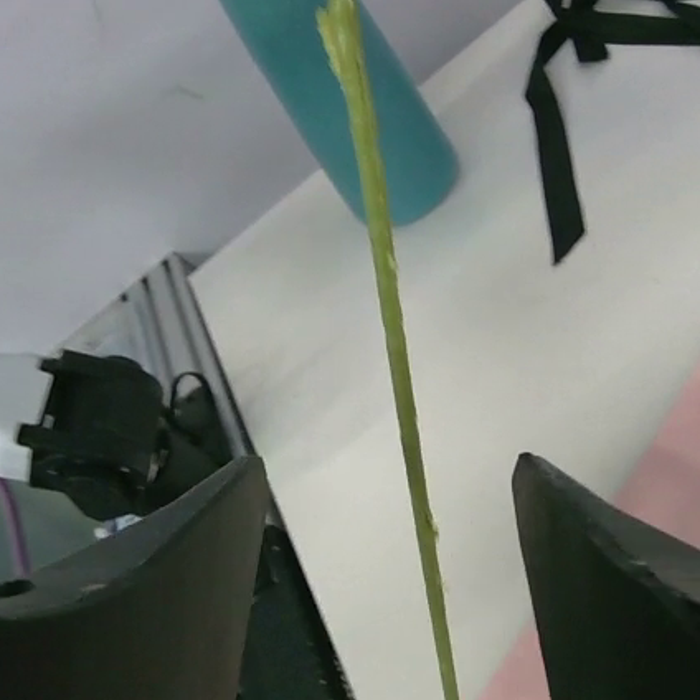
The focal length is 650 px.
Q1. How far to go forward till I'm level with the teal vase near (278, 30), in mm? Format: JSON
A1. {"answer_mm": 351}

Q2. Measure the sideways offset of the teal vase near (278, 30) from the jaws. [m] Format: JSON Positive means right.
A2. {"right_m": -0.071}

